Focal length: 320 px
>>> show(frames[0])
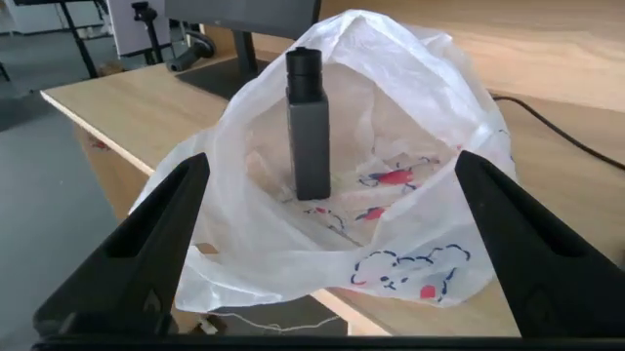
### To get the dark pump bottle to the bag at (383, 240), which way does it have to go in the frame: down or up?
down

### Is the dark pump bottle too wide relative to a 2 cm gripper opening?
yes

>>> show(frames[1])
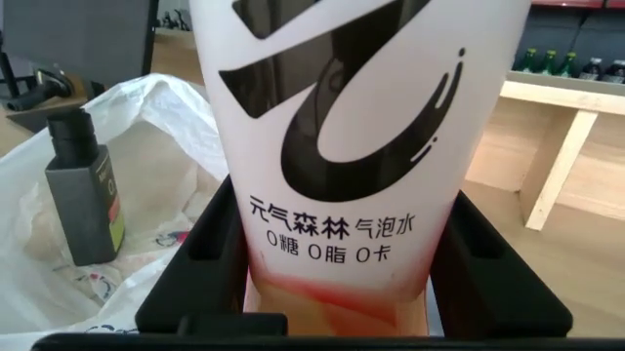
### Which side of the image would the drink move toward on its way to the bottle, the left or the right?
left

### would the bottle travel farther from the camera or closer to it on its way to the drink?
closer

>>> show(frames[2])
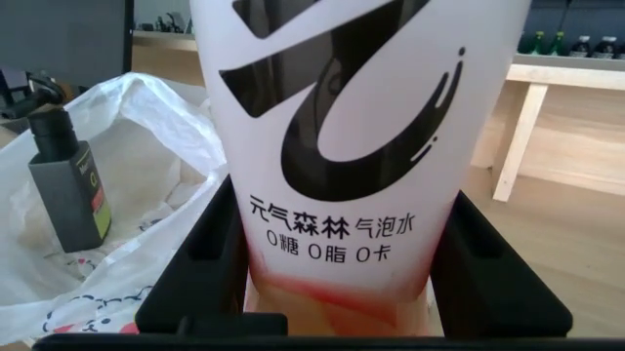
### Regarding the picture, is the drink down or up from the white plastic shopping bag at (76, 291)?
up

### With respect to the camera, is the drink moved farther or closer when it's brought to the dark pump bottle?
farther

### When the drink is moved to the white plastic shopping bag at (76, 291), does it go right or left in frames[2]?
left

